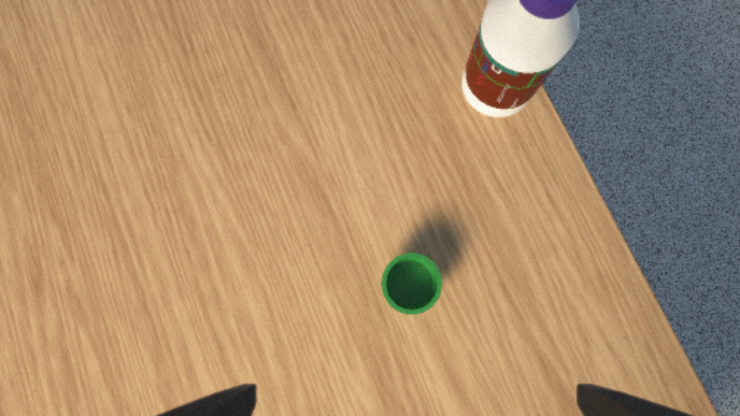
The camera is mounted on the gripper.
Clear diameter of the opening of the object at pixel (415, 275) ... 3.2 cm
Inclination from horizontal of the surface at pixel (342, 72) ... 0 deg
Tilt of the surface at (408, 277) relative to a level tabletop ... 0 deg
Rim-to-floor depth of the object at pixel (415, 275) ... 1.7 cm
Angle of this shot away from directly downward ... 10 deg
